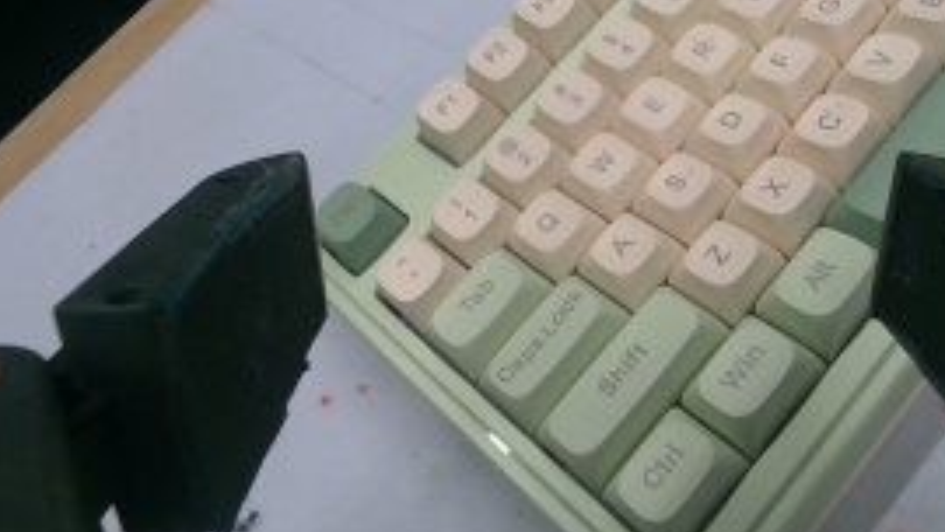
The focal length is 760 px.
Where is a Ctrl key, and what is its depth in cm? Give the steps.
Pixel: (677, 481)
Endpoints: (637, 527), (713, 436)
Size in pixels = sqrt((713 - 637)**2 + (527 - 436)**2) = 119 px
True size ~ 2.1 cm
Distance from the camera = focal length * true size / size in pixels = 760 * 2.1 / 119 = 13.4 cm
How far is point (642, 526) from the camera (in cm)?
13.5
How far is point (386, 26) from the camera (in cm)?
29.1
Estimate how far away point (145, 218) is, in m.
0.29
